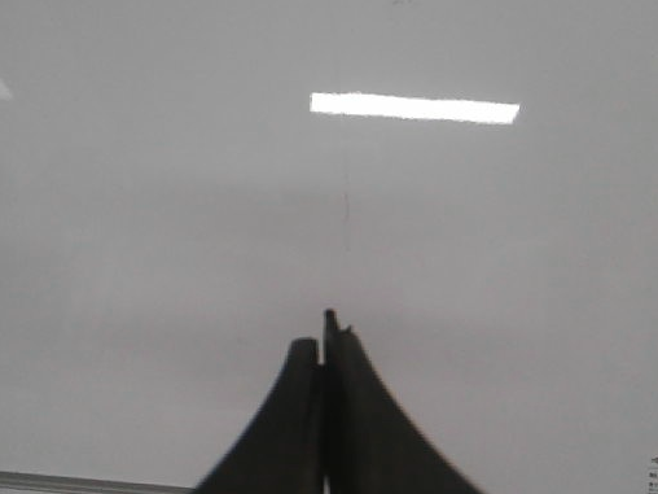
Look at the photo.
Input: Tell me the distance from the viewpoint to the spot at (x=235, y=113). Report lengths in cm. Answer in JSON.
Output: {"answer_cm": 30.2}
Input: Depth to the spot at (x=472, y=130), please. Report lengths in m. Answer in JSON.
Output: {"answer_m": 0.299}
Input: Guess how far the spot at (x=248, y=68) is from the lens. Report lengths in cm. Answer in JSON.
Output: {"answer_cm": 29.8}
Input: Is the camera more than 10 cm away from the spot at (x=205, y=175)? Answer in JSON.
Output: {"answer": true}
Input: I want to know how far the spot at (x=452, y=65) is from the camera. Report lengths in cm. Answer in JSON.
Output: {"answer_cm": 29.5}
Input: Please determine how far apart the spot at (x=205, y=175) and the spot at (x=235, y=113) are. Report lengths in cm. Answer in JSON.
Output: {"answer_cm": 3.3}
